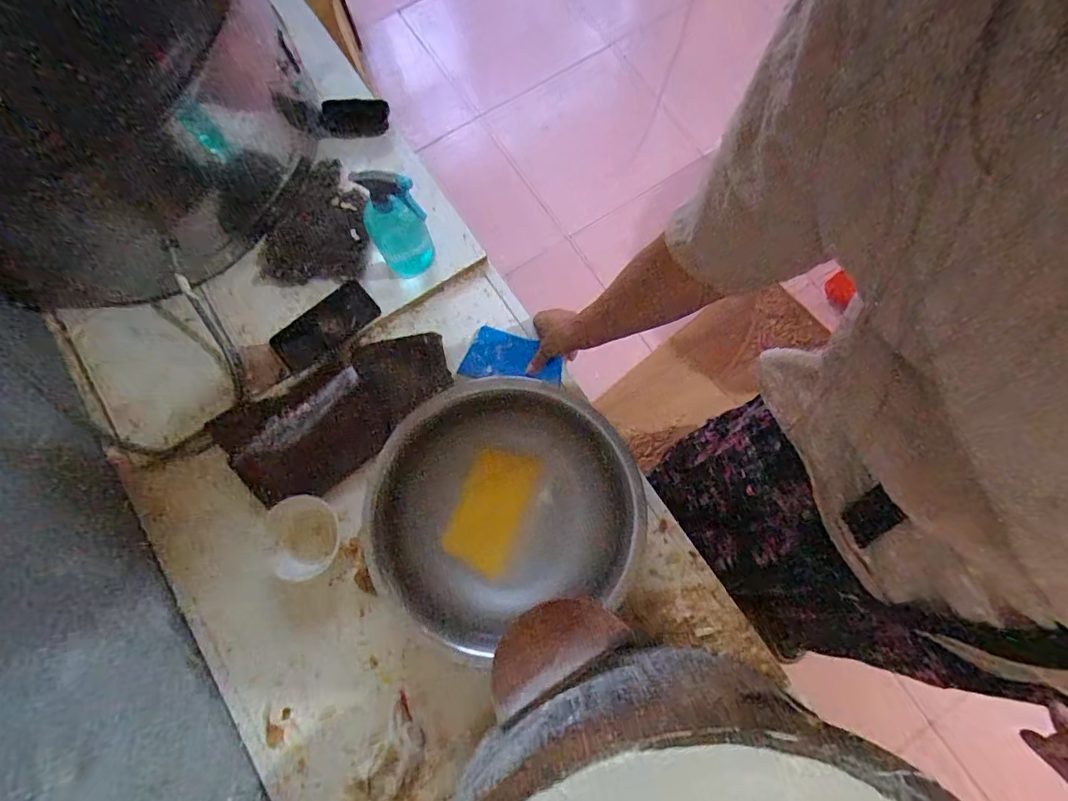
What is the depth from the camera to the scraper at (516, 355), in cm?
75.0
